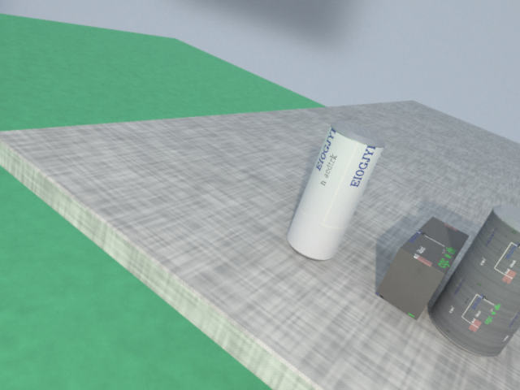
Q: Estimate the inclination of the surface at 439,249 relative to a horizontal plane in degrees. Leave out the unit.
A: 0
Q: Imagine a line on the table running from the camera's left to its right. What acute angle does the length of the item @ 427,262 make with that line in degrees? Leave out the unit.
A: 54
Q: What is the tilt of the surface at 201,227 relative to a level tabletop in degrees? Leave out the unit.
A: 0
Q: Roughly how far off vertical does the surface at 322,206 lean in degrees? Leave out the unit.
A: 0
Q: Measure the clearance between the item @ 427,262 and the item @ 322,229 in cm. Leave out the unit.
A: 5.4
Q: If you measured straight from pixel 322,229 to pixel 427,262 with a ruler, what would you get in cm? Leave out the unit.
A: 9.8
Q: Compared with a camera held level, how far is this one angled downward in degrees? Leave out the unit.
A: 24
